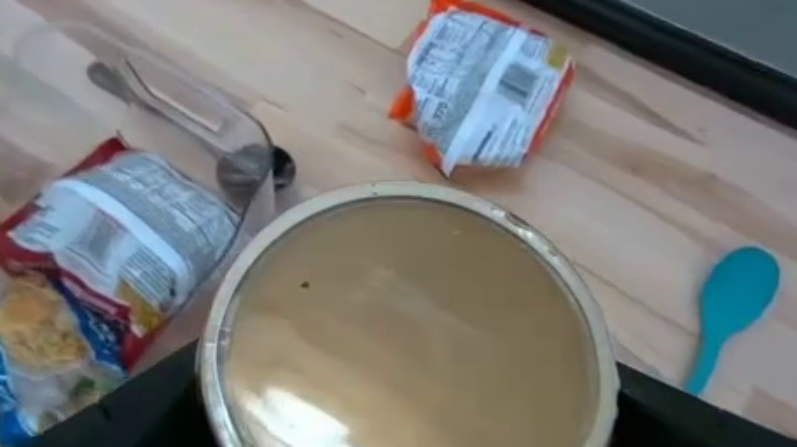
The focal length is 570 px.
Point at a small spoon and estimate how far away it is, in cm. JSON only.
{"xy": [743, 283], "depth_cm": 33.3}
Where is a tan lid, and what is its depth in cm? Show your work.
Pixel: (409, 372)
Edge pixels: (203, 361), (613, 389)
Span in the image = sqrt((613 - 203)^2 + (389 - 361)^2) = 411 px
Physical span ≈ 5.9 cm
Depth = focal length * physical span / span in the image = 570 * 5.9 / 411 = 8.2 cm
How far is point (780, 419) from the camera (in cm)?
31.3
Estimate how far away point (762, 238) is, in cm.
35.5
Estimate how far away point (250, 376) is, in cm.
8.1
